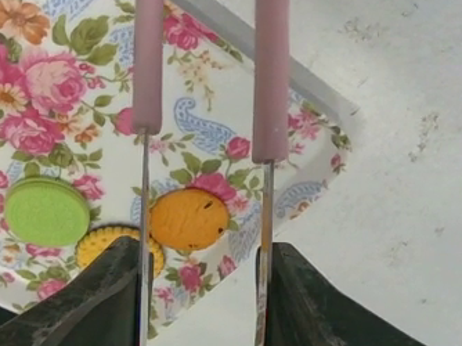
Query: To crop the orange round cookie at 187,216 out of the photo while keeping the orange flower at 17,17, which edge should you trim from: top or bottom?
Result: bottom
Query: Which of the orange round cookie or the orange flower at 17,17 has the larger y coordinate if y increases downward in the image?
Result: the orange round cookie
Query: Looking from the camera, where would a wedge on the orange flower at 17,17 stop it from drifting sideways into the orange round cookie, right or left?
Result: right
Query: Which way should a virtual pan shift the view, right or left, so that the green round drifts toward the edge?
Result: right
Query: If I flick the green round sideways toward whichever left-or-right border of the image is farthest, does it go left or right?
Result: right
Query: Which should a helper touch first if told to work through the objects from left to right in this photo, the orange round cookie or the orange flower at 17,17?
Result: the orange flower
